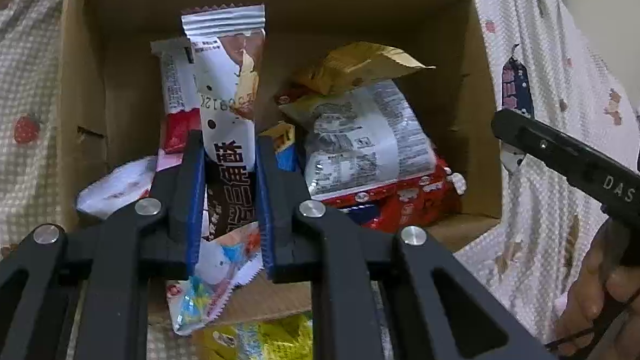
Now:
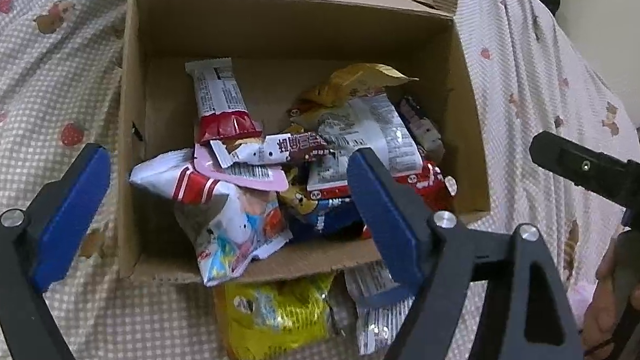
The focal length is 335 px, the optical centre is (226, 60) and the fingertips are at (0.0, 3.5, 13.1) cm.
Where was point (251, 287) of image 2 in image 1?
[232, 325]
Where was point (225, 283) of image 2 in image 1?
[200, 329]
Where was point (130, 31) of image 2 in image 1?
[70, 11]
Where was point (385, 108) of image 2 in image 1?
[393, 97]
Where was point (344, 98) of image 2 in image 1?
[344, 87]
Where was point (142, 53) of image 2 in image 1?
[95, 34]
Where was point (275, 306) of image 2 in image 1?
[260, 341]
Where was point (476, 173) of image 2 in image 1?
[488, 171]
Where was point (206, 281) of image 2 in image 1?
[178, 329]
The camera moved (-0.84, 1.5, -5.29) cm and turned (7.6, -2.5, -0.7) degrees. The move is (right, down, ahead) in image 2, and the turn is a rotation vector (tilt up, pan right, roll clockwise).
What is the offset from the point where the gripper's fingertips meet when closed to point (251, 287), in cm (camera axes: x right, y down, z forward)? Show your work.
In image 1: (232, 325)
Lens distortion: too large to triangulate
Estimated depth ≈ 16.7 cm
Right of the camera ≈ 1.5 cm
Down from the camera ≈ 13.6 cm
Offset = (right, down, depth) - fingertips = (1.5, 13.6, 16.7) - (0.0, 3.5, 13.1) = (1.5, 10.1, 3.6) cm
Between the fingers? no
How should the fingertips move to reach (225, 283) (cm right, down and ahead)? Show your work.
In image 1: (200, 329)
Lens distortion: too large to triangulate
Estimated depth ≈ 15.3 cm
Right of the camera ≈ -0.1 cm
Down from the camera ≈ 12.2 cm
Offset = (right, down, depth) - fingertips = (-0.1, 12.2, 15.3) - (0.0, 3.5, 13.1) = (-0.1, 8.7, 2.2) cm
Between the fingers? no
